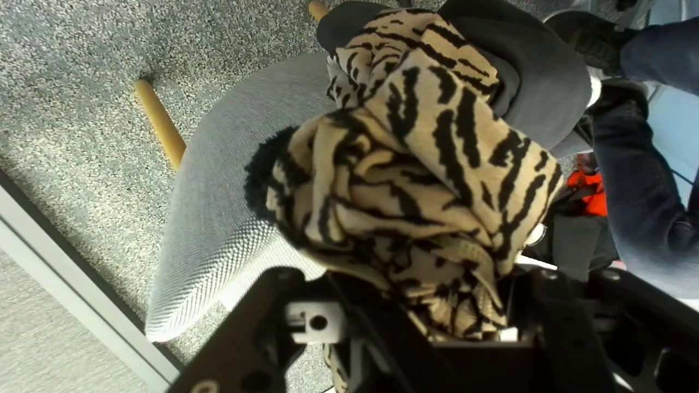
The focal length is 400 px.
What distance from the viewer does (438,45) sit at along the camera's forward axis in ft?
0.679

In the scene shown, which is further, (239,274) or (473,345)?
(239,274)

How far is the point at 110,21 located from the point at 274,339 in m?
0.896

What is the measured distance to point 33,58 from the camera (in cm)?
75.8

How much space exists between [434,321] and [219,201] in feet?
0.597

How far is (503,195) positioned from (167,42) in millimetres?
887

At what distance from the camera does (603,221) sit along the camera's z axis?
4.940 ft

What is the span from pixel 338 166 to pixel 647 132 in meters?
0.958

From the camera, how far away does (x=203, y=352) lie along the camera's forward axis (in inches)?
3.58

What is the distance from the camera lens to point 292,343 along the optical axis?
105 millimetres

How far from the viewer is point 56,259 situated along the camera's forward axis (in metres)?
0.951

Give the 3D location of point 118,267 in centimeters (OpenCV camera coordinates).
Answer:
(-59.4, 17.4, 102.7)

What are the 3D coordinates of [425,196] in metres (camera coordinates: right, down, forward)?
(0.021, -0.001, 0.112)

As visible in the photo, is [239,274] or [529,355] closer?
[529,355]

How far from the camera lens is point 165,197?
98.5 cm

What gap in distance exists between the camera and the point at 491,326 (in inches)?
4.61

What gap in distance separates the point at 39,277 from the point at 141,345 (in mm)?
339

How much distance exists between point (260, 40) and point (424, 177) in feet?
2.896

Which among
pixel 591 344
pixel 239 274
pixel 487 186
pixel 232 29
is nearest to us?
pixel 591 344

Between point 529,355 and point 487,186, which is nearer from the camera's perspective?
point 529,355

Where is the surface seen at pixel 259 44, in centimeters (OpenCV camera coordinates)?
(-20.5, -34.7, 89.8)

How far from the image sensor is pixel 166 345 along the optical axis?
1195 mm

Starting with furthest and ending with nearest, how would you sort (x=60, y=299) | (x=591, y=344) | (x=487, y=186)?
1. (x=60, y=299)
2. (x=487, y=186)
3. (x=591, y=344)
